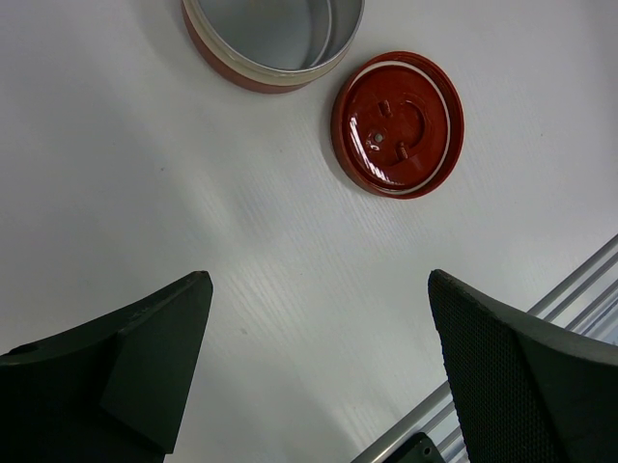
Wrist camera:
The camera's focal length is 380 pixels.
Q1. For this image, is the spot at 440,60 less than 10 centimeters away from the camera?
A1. no

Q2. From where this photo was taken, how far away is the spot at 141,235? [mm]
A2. Approximately 260 millimeters.

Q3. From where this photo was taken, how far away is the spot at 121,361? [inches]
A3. The spot at 121,361 sits about 3.3 inches away.

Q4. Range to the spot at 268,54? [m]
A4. Estimated at 0.273 meters.

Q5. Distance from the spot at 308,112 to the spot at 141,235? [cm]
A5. Estimated: 15.3 centimeters.

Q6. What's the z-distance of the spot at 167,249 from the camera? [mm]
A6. The spot at 167,249 sits about 267 millimeters away.

